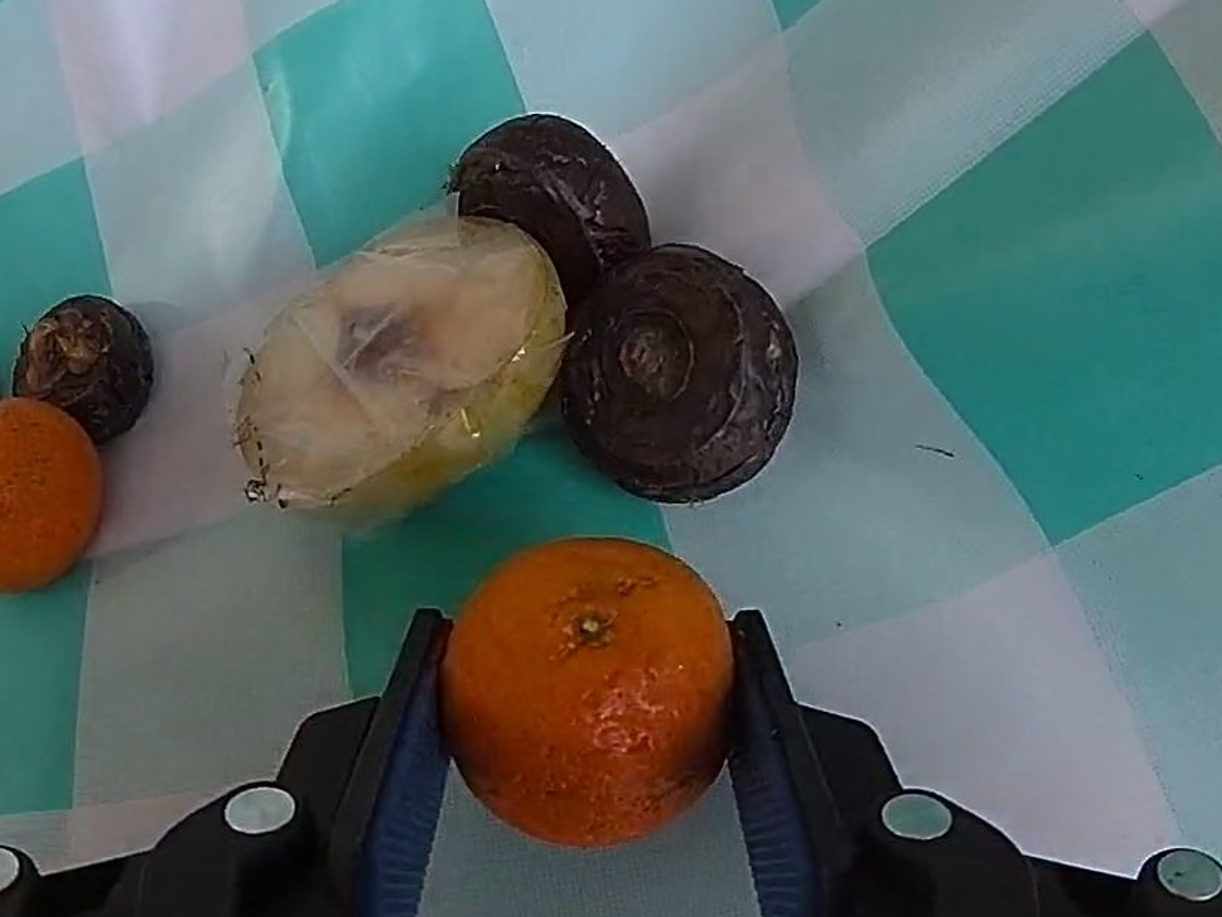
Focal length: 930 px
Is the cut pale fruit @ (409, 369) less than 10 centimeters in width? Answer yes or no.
Yes
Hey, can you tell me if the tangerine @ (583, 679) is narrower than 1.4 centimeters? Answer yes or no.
No
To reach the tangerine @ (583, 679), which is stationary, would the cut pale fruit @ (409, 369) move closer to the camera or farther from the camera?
Closer
